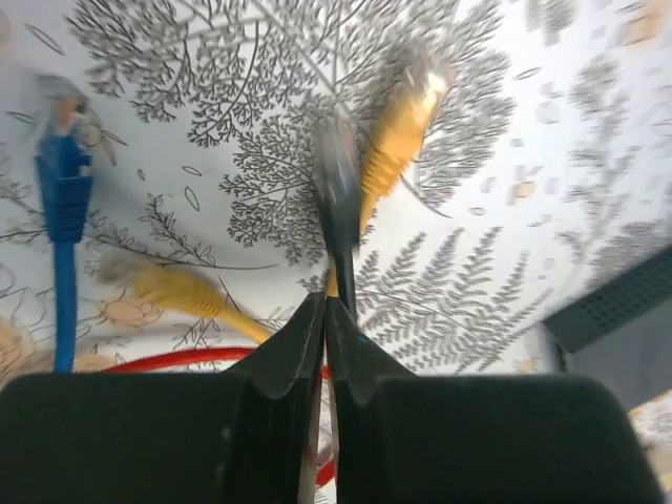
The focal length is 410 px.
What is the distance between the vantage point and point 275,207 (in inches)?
5.61

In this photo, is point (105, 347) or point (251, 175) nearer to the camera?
point (251, 175)

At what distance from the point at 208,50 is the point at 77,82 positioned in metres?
0.034

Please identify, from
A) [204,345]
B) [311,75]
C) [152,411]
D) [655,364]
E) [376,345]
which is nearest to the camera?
[152,411]

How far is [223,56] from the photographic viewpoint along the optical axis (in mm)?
109

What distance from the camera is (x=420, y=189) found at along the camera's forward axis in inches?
6.12

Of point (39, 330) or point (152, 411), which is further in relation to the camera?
point (39, 330)

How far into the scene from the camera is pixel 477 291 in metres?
0.205

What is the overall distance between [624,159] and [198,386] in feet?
0.680

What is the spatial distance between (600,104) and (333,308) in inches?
5.10

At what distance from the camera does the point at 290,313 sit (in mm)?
120

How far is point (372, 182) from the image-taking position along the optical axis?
0.461 ft

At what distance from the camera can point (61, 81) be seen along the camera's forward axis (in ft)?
0.335

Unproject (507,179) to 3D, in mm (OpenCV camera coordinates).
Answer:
(72, -31, 165)

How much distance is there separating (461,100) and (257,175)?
0.238ft

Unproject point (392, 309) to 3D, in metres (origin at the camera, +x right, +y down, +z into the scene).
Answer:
(0.030, 0.025, 0.194)

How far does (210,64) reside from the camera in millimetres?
110
